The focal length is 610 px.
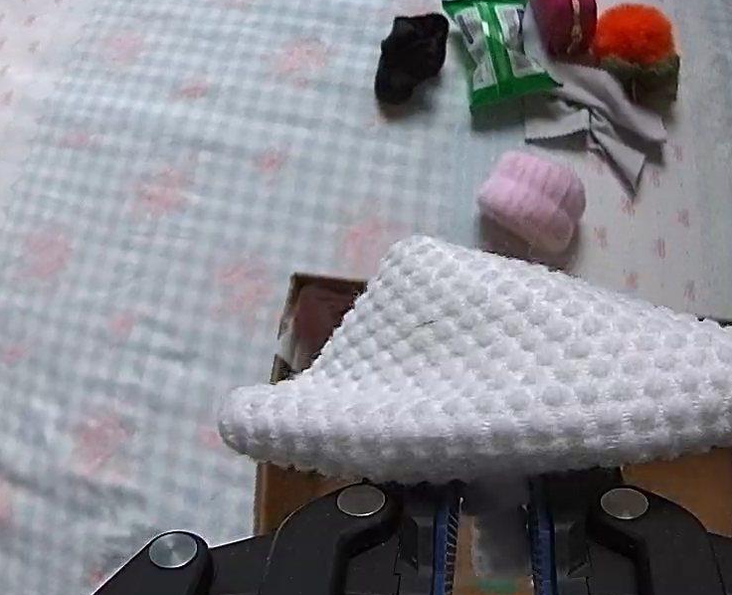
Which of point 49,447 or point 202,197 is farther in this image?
point 202,197

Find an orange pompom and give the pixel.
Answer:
(633, 34)

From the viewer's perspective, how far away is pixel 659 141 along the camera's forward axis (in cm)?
44.5

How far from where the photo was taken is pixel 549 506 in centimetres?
7.7

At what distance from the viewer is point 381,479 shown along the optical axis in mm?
84

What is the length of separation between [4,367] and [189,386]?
16.0 cm

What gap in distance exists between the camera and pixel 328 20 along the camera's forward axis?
19.55 inches

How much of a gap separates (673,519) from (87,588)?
422mm

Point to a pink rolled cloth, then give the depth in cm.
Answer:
[530, 203], 39.8 cm

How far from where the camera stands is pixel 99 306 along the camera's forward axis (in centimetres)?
42.9

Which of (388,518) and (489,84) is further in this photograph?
(489,84)

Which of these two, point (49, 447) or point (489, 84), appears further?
point (489, 84)

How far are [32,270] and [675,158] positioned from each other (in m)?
0.533

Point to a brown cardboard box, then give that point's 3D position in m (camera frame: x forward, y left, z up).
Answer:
(692, 482), at (0.371, -0.220, -0.136)

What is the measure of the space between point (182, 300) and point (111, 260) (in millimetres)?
69

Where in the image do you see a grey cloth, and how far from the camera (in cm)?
(608,118), 45.6 cm

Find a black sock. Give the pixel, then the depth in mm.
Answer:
(411, 57), 443 mm

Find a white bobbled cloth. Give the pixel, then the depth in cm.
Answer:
[533, 367], 8.2 cm

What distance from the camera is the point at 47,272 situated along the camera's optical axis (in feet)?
1.433

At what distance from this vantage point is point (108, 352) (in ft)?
1.373

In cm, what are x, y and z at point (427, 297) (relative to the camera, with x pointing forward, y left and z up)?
(9.5, -0.9, 0.0)

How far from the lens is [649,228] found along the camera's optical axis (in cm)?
43.7

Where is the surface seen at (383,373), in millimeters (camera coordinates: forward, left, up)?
(93, -2, -11)
